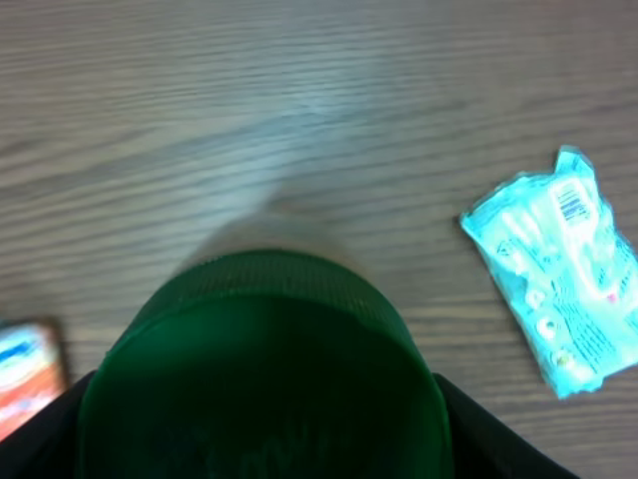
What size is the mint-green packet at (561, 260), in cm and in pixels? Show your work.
True size: about 11.9 cm
Endpoints: (517, 177), (620, 369)
Apparent size = sqrt((620 - 517)^2 + (369 - 177)^2) = 218 px
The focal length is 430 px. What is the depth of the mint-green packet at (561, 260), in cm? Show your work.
Depth = focal length * true size / apparent size = 430 * 11.9 / 218 = 23.5 cm
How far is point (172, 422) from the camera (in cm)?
7.0
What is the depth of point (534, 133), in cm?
25.8
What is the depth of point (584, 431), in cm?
27.6
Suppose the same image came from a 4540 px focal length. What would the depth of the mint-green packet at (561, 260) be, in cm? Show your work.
Depth = focal length * true size / apparent size = 4540 * 11.9 / 218 = 247.8 cm
